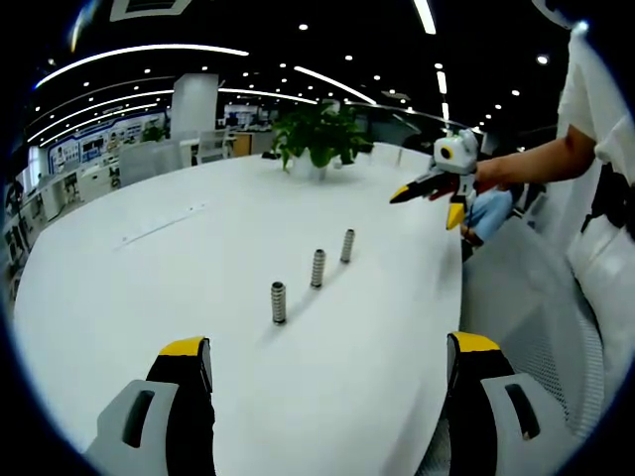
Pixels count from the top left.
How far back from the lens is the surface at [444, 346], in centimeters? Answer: About 21.4cm.
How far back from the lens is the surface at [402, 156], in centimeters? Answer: About 145.5cm.
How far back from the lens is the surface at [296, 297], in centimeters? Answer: About 27.0cm.
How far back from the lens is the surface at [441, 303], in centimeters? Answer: About 28.2cm.
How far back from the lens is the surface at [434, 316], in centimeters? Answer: About 25.9cm.
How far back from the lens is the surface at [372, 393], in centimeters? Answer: About 16.5cm.
